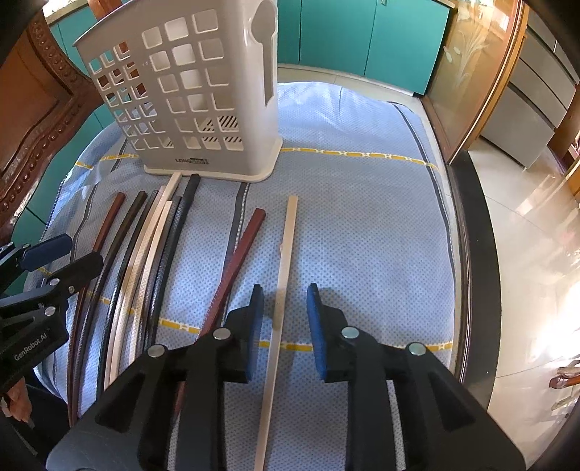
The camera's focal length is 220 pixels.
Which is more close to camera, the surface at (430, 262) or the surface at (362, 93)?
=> surface at (430, 262)
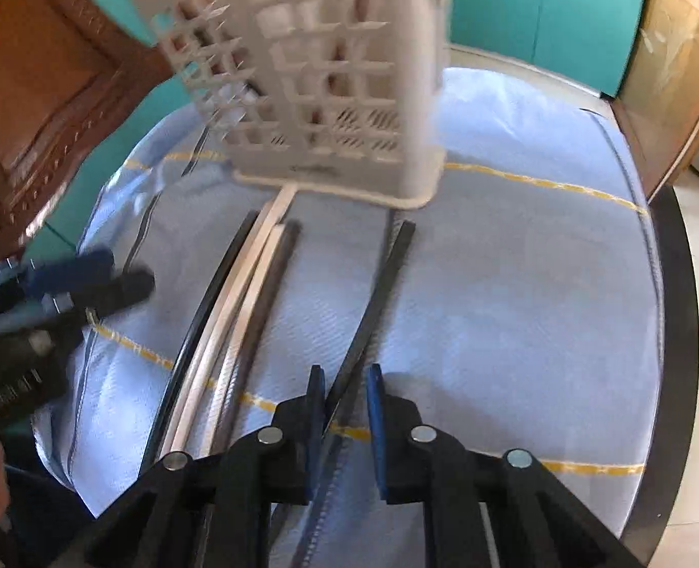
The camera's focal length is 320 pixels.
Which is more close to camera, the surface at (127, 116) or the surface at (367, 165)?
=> surface at (367, 165)
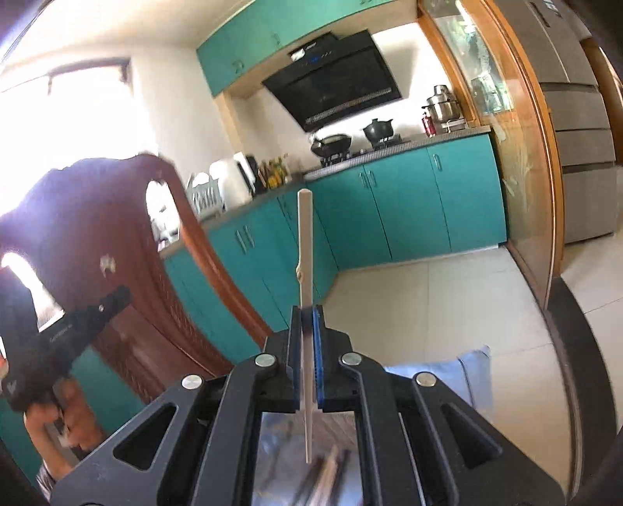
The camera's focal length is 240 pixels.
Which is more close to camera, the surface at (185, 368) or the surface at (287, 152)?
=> surface at (185, 368)
